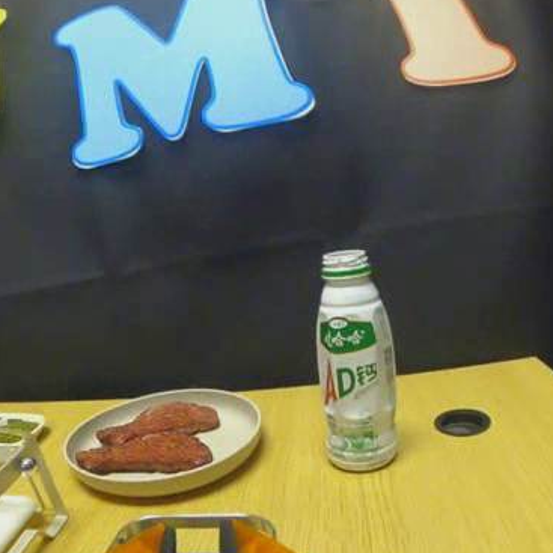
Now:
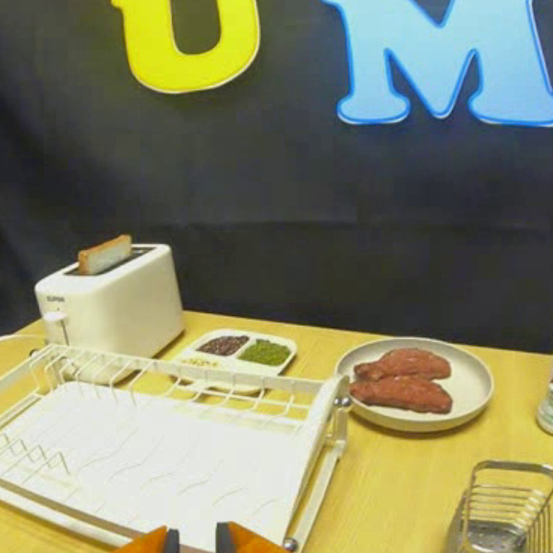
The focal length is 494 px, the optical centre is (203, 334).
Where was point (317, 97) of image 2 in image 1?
[55, 146]
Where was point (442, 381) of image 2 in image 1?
[204, 434]
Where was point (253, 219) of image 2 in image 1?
[3, 289]
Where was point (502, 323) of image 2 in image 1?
[285, 357]
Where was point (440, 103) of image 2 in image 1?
[173, 123]
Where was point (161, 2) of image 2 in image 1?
out of view
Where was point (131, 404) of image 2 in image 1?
out of view
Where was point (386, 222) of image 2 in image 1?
[133, 267]
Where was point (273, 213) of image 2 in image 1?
[20, 279]
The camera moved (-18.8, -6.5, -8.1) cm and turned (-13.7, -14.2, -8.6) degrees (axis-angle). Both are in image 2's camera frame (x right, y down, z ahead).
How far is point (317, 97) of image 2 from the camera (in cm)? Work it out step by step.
Same point in image 1: (55, 146)
Lens distortion: too large to triangulate
Estimated depth ≈ 67.6 cm
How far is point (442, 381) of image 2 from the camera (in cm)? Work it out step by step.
Same point in image 1: (204, 434)
Lens distortion: too large to triangulate
Estimated depth ≈ 58.3 cm
